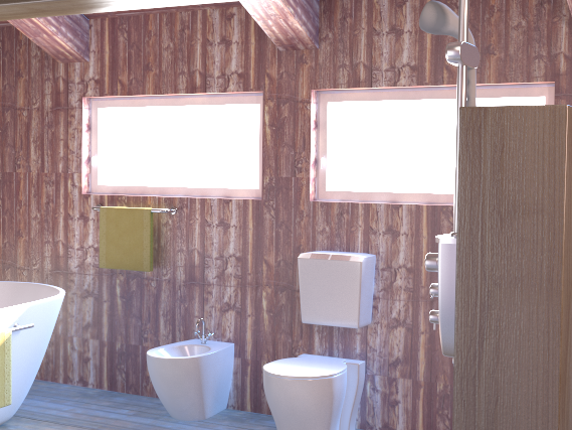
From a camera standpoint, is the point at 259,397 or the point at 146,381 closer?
the point at 259,397

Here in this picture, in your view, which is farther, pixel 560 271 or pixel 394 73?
pixel 394 73

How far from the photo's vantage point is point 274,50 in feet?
15.6

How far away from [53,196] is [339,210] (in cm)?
194

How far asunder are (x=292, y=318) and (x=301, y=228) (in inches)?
19.2

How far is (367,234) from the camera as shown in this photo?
4527mm

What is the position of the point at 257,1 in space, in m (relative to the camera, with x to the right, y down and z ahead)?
(-0.14, -1.03, 4.32)

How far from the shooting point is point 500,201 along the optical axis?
2.09 metres

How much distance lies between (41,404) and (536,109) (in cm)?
380

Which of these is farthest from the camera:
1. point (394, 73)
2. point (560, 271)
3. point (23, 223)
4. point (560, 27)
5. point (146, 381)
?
point (23, 223)

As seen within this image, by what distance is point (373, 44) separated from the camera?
14.7 feet

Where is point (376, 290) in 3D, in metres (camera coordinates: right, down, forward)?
(0.46, 0.38, 4.52)

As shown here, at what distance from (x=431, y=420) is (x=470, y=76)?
2516 mm

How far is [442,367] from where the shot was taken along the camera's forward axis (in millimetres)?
4358

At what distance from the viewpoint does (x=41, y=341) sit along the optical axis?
182 inches

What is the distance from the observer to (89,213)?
540cm

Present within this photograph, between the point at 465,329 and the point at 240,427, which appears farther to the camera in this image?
the point at 240,427

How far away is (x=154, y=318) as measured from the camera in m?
5.20

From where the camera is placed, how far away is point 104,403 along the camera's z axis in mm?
5067

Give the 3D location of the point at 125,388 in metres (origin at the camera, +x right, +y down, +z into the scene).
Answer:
(-0.95, 1.02, 5.32)

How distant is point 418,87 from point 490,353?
98.2 inches

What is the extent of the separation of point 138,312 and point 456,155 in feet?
11.0

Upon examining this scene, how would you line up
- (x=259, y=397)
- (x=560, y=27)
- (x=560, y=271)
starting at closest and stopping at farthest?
(x=560, y=271), (x=560, y=27), (x=259, y=397)
